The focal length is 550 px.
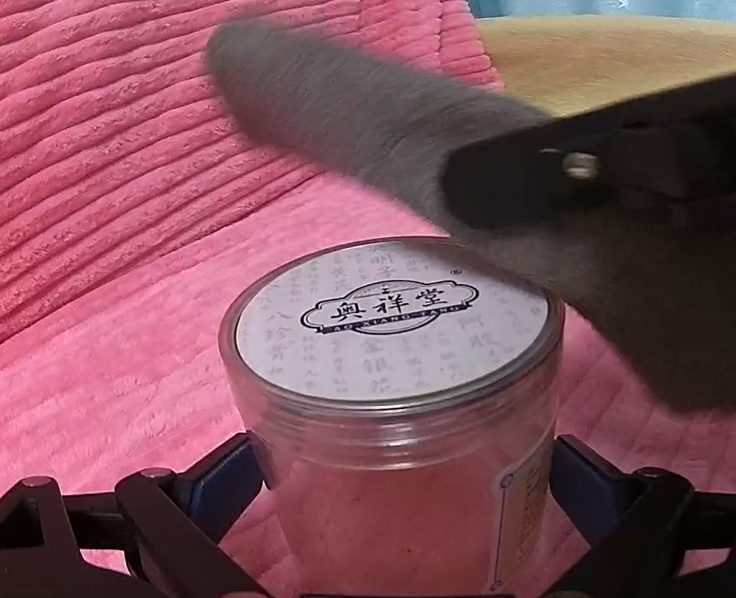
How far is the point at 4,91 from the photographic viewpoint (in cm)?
26.5

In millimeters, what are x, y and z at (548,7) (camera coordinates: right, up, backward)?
(204, 348, -578)

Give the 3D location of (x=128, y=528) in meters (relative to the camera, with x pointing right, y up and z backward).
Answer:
(-0.045, -0.042, -0.092)

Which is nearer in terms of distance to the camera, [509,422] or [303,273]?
[509,422]

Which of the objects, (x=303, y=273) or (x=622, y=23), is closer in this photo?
(x=303, y=273)

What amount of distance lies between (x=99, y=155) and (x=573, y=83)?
1.482ft

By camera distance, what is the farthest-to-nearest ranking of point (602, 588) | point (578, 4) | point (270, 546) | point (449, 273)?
point (578, 4), point (270, 546), point (449, 273), point (602, 588)

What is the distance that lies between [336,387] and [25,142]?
0.291 metres

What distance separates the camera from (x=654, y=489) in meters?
0.089

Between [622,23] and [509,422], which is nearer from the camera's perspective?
[509,422]

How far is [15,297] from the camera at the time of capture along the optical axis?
30.0 centimetres

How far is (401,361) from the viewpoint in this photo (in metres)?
0.106

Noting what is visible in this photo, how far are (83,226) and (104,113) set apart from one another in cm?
7.3

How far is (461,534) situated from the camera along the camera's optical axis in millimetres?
111

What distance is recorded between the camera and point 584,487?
4.62 inches

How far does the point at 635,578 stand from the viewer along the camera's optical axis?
0.065m

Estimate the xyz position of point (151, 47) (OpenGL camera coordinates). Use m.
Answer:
(-0.146, 0.170, -0.334)

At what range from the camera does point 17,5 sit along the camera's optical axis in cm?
25.6

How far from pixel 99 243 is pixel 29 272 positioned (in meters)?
0.051

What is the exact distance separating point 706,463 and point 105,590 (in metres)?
0.195

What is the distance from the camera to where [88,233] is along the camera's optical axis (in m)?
0.330

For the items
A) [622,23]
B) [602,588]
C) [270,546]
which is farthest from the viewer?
[622,23]

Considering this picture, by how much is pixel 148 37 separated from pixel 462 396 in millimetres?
344
